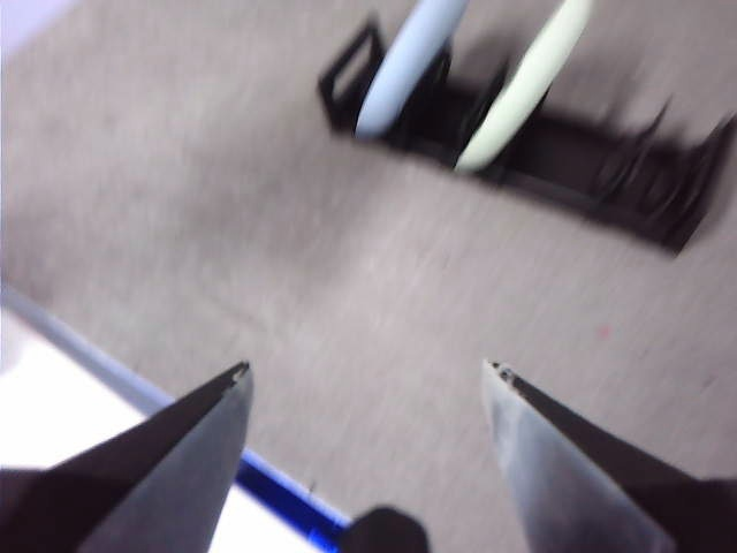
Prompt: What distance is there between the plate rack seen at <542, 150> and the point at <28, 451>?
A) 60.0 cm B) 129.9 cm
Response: A

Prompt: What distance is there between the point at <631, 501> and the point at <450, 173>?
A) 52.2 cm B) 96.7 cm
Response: A

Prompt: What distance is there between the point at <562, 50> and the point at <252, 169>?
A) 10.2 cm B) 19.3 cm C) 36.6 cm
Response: C

